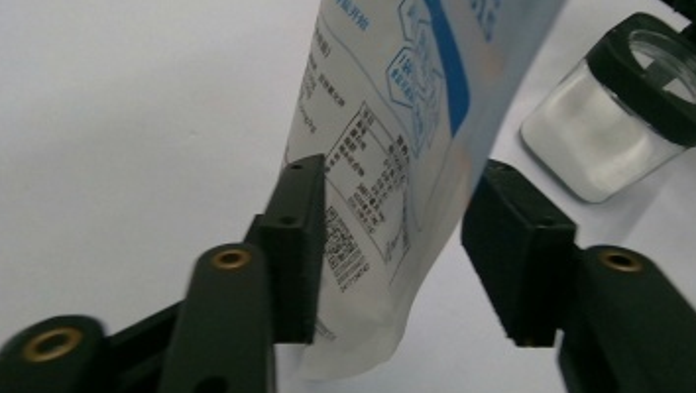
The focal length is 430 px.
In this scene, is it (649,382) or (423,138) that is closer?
(649,382)

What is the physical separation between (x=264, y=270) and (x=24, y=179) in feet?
0.548

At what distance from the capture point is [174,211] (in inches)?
7.54

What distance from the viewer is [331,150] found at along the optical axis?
98 mm

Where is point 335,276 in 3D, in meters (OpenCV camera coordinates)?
(-0.003, 0.021, 0.116)

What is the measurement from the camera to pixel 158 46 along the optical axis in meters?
0.238

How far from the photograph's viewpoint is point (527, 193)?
0.086 m

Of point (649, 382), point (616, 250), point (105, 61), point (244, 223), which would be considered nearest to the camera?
point (649, 382)

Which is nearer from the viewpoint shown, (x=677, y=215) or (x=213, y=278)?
(x=213, y=278)

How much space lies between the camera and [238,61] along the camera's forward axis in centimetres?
24.8

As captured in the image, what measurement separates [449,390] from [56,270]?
0.166 m

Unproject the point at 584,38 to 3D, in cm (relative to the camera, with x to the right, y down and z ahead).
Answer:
(21.3, -14.2, 37.4)

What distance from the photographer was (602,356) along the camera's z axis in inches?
2.54

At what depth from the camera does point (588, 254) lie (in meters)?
0.071

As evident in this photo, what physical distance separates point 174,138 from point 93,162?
36 millimetres

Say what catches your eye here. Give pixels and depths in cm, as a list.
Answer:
- jar [628,111]: 21.4 cm
- pouch [400,67]: 7.7 cm

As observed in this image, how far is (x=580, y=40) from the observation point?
0.370m

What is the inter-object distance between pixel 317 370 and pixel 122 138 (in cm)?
13.9
